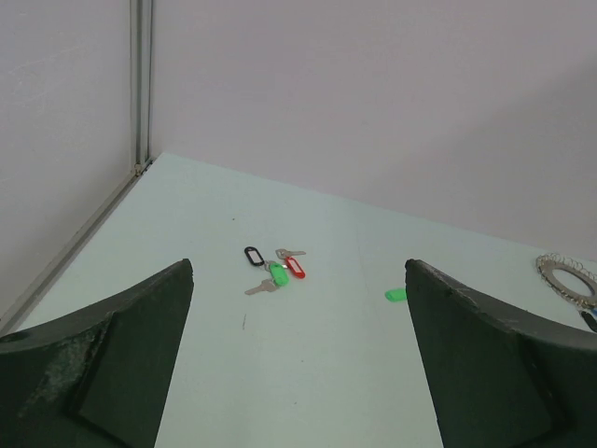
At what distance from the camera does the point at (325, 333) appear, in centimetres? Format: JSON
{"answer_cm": 50.5}

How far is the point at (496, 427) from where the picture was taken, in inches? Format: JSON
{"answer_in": 3.2}

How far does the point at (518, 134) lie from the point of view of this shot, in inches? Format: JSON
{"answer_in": 27.7}

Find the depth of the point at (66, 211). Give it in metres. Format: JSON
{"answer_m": 0.539}

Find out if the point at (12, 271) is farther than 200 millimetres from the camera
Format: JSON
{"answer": true}

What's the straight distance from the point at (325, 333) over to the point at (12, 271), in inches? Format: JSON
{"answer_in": 16.0}

